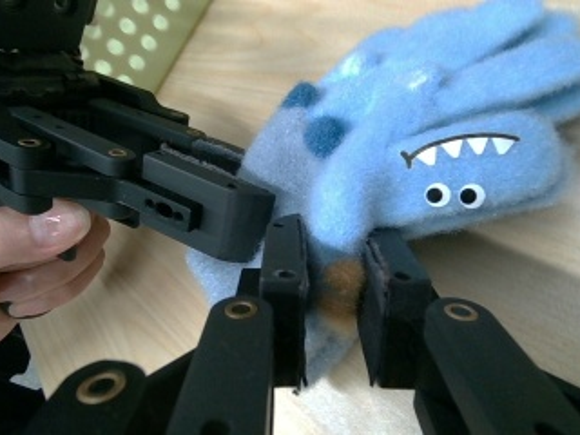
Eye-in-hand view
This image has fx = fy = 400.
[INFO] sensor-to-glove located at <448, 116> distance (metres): 0.083
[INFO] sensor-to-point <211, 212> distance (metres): 0.112
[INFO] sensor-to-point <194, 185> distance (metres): 0.111
